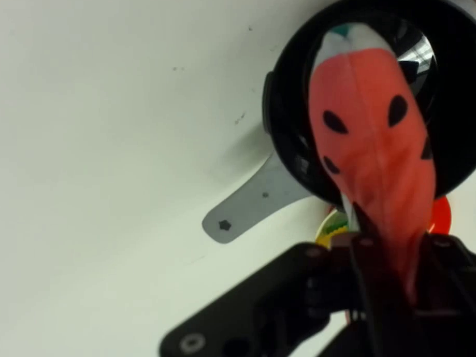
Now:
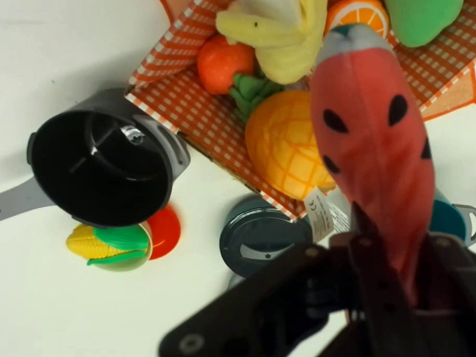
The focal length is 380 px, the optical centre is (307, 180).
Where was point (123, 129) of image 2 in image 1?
hidden
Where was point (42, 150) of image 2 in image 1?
[278, 106]
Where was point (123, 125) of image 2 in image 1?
hidden
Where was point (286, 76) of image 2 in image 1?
out of view
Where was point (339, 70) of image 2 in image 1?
moved
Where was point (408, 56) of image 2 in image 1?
out of view
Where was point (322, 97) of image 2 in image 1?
moved
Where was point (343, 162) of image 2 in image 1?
moved
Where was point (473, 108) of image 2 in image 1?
out of view
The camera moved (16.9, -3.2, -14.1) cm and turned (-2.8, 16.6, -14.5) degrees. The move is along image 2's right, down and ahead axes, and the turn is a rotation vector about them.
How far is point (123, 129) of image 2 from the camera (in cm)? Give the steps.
In image 1: hidden, so can't triangulate
Depth by eye ≈ 39.8 cm
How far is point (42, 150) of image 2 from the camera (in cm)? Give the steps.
In image 1: (278, 106)
Lens distortion: small
Without the rotation = (278, 106) rotated by (2.8, -16.6, 14.5) degrees = (186, 62)
Parallax in x = 186 − 42 = 144 px
Pixels from centre = 186 − 307 = -121 px
Depth = (focal length × move right − pixels from centre × move ahead) ÷ parallax = (380 × 16.9 − (-121) × (-14.1)) ÷ 144 = (6422 − 1706.1) ÷ 144 = 4715.9 ÷ 144 = 32.7 cm
